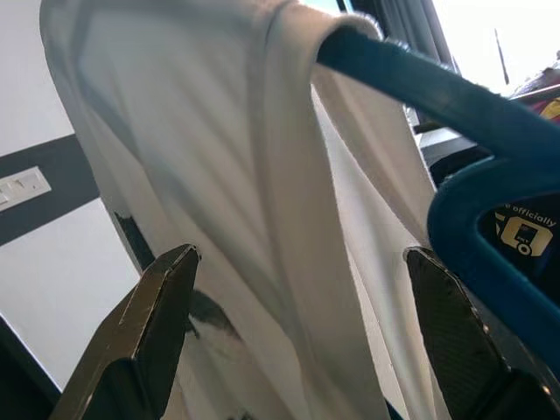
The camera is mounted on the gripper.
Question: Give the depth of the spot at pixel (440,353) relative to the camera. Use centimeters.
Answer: 8.6 centimeters

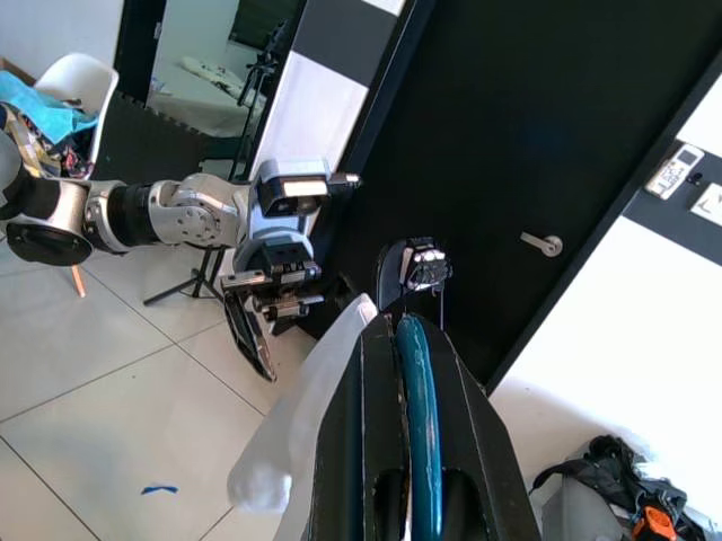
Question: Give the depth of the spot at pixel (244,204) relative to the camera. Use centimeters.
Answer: 39.1 centimeters

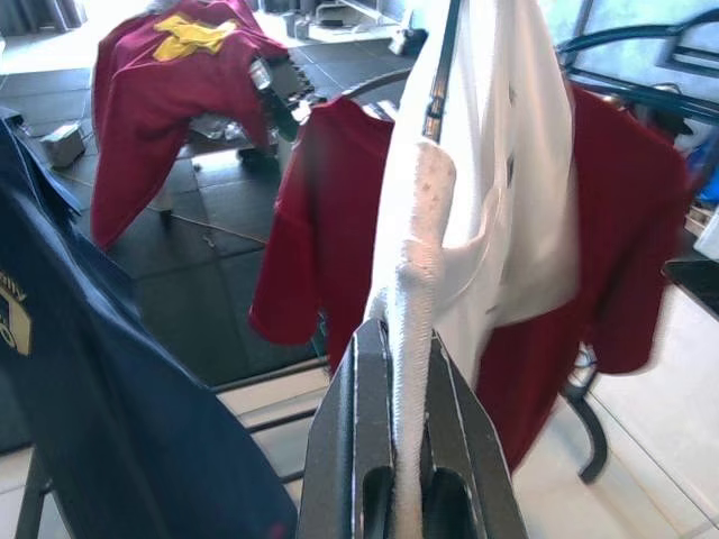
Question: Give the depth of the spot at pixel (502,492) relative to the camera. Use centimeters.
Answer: 6.5 centimeters

